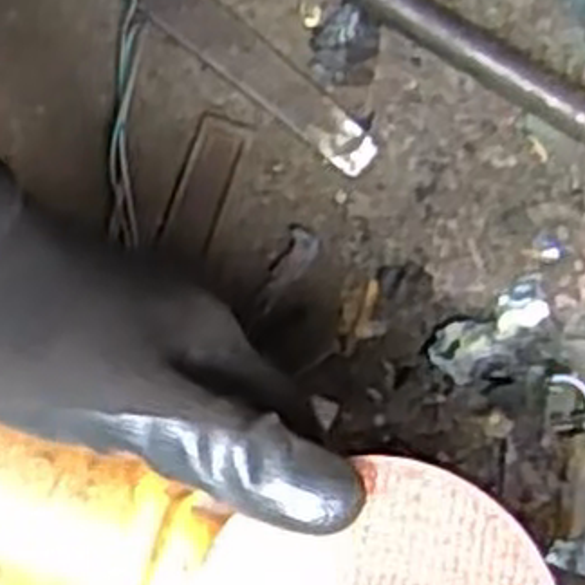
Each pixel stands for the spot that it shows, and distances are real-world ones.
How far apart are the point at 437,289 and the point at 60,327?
33.2 cm

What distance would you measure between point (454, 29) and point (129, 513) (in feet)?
1.14

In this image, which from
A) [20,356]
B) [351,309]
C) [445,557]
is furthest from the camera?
[351,309]

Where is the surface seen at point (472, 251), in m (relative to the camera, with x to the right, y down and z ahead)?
(0.087, -0.020, 0.646)

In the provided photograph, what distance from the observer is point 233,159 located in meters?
0.64

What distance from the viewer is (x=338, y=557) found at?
1.197ft

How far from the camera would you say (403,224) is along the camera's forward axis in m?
0.65

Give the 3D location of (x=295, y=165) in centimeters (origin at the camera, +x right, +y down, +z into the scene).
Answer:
(0.1, -6.3, 64.0)

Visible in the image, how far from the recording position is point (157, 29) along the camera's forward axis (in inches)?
25.20

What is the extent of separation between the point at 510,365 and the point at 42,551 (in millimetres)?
314

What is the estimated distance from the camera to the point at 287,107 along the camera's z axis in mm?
637

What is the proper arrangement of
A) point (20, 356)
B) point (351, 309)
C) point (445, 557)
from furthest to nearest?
1. point (351, 309)
2. point (445, 557)
3. point (20, 356)

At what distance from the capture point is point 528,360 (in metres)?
0.64

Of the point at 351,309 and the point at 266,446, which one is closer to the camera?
the point at 266,446

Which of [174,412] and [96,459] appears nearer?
[174,412]

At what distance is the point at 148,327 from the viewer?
348mm

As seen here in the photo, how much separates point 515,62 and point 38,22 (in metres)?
0.24

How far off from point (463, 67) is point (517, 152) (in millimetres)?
50

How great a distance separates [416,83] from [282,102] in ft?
0.23

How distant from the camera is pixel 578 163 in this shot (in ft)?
2.15

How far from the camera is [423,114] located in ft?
2.16

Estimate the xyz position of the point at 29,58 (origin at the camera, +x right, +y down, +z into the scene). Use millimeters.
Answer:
(-133, -118, 642)

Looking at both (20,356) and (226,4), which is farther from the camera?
(226,4)
